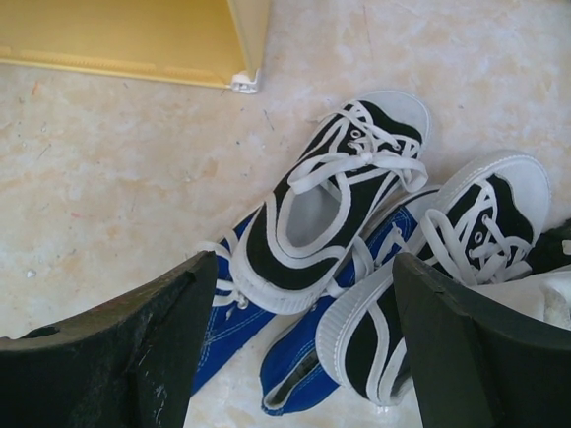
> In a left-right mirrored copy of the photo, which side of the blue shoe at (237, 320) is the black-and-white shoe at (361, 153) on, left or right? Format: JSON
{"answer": "left"}
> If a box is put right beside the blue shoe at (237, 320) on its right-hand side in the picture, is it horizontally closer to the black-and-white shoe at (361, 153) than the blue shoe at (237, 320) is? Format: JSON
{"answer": "yes"}
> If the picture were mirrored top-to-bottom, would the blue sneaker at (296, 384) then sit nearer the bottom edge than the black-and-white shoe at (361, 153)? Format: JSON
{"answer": "no"}
